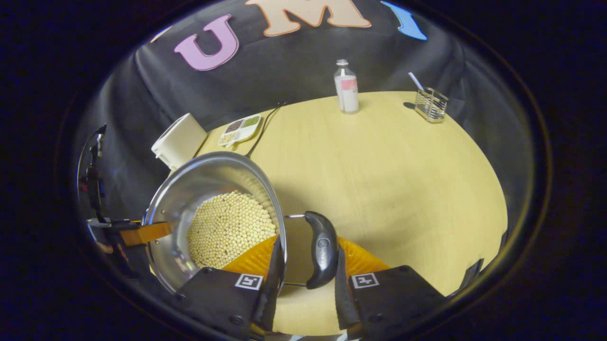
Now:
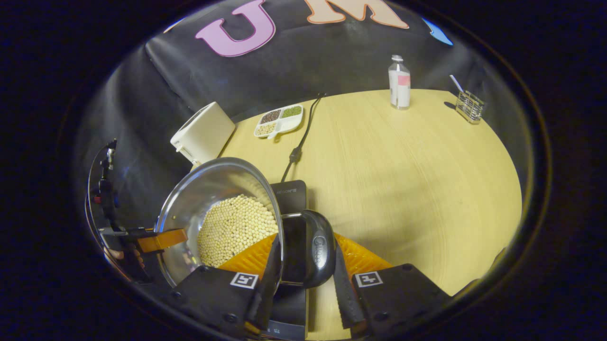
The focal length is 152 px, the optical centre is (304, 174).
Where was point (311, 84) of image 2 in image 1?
[272, 94]
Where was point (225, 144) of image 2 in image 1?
[196, 151]
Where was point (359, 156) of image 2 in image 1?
[293, 160]
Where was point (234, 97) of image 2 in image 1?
[205, 108]
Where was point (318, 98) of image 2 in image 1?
[278, 107]
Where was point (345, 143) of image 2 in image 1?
[285, 149]
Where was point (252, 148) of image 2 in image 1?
hidden
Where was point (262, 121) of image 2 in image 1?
[226, 130]
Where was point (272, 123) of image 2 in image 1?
[233, 133]
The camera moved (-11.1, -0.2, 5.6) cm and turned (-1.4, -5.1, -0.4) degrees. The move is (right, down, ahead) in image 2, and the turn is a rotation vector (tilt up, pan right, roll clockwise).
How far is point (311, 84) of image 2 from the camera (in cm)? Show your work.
Match in image 1: (272, 94)
Lens distortion: too large to triangulate
Depth by eye ≈ 48.5 cm
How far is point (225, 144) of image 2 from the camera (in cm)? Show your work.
Match in image 1: (196, 151)
Lens distortion: too large to triangulate
Depth by eye ≈ 49.3 cm
